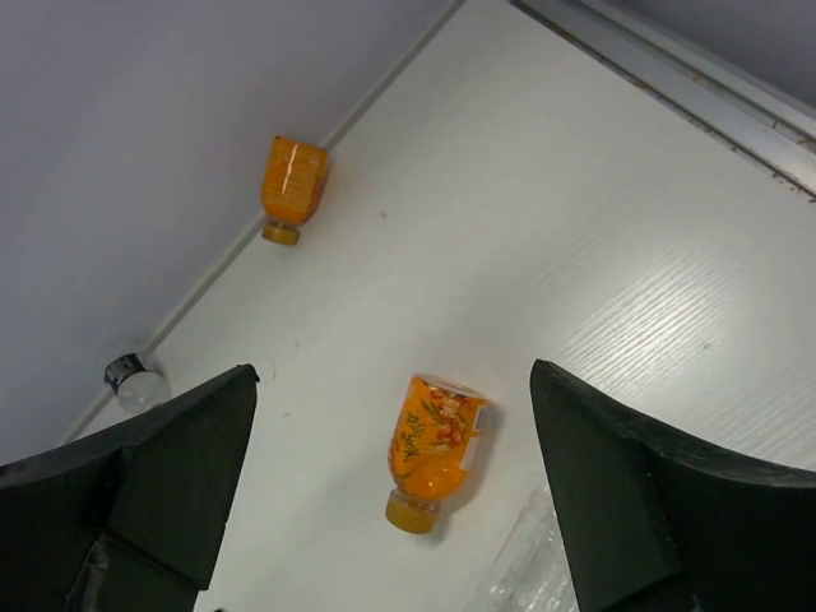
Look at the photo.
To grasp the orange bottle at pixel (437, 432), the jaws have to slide right.
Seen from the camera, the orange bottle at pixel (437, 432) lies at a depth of 37.4 cm.
